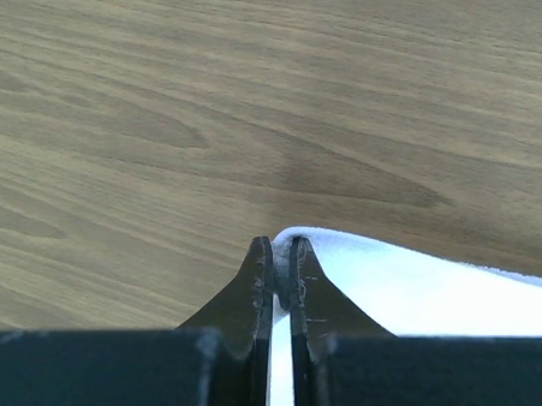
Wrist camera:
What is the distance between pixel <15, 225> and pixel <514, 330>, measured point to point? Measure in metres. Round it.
0.26
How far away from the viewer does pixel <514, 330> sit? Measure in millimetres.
209
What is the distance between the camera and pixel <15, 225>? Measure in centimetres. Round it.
26
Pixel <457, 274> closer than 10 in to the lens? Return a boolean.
True
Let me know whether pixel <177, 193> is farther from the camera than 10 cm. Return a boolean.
True
